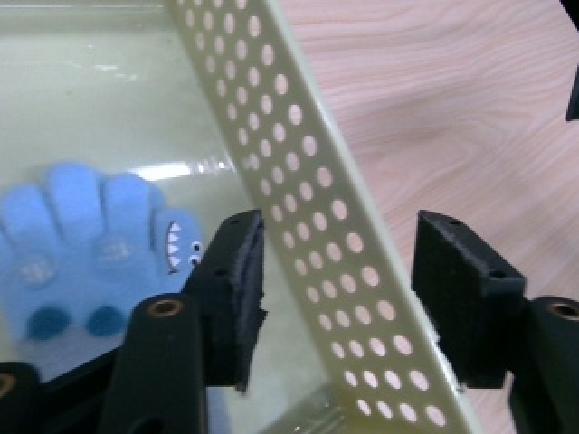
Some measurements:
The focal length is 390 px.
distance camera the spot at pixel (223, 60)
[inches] Roughly 8.1 inches.
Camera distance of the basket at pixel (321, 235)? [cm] It's roughly 18.0 centimeters from the lens.
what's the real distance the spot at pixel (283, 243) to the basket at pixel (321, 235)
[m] Approximately 0.033 meters.
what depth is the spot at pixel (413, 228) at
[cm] Roughly 27.1 centimeters from the viewpoint.
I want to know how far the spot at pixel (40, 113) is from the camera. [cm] About 19.3 centimeters.
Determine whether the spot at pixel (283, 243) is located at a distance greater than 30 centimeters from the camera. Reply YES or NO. NO.
